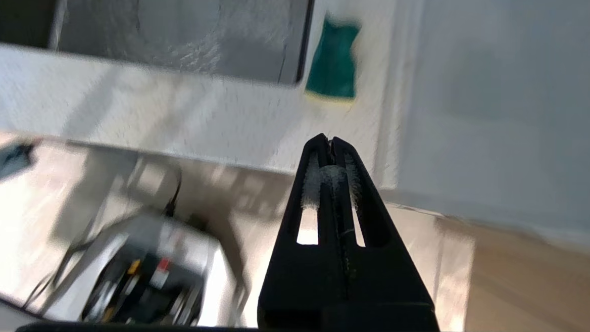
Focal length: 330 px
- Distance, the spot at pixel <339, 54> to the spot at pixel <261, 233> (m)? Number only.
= 0.900
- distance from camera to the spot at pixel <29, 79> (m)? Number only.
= 0.394
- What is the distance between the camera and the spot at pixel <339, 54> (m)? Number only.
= 0.382
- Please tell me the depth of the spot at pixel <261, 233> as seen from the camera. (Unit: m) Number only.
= 1.181
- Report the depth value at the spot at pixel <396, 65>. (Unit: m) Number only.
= 0.388
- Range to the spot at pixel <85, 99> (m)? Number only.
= 0.391
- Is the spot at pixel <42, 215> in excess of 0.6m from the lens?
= yep
